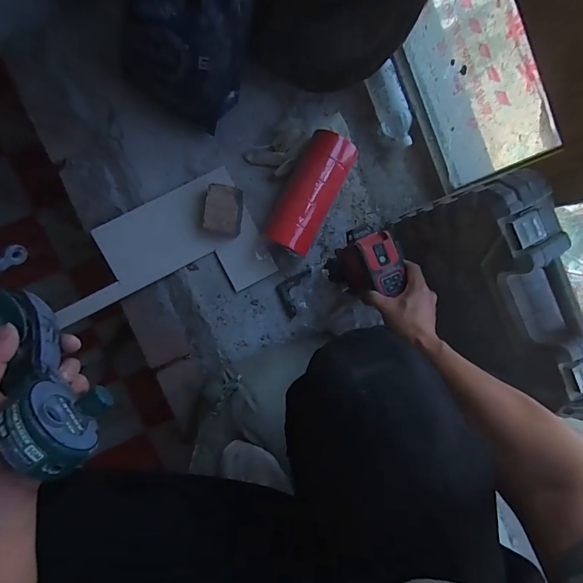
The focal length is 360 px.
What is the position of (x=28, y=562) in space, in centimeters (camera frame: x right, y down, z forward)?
(-19.8, 20.4, 26.8)

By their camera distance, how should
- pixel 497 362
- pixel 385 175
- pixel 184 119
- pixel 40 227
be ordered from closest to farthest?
1. pixel 497 362
2. pixel 184 119
3. pixel 385 175
4. pixel 40 227

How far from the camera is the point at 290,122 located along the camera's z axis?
2.468ft

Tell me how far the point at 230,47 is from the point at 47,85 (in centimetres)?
40.9

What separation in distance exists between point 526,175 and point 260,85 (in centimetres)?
55.1

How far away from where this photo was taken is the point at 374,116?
2.507 ft

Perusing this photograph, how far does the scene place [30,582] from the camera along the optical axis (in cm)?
26.9

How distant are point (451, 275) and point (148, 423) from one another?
3.605ft

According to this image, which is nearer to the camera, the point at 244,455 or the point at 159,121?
the point at 244,455

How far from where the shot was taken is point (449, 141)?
0.725 meters

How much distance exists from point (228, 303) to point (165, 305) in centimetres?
13.3

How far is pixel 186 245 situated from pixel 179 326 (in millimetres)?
175

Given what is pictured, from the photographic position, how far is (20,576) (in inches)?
10.29

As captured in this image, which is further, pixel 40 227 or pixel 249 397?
pixel 40 227

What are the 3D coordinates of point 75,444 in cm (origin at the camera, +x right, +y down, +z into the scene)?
(-16.1, 11.4, 26.6)

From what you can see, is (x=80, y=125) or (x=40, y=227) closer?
(x=80, y=125)

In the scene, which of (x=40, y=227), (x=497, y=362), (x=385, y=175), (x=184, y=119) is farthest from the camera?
(x=40, y=227)

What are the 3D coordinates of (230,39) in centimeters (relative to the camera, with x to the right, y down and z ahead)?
(-9.6, -39.7, 56.2)

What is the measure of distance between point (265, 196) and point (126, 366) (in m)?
0.782

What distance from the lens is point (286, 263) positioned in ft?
2.530

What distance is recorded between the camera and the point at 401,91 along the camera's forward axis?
738mm

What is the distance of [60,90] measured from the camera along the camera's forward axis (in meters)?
0.714

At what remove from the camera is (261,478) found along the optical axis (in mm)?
644
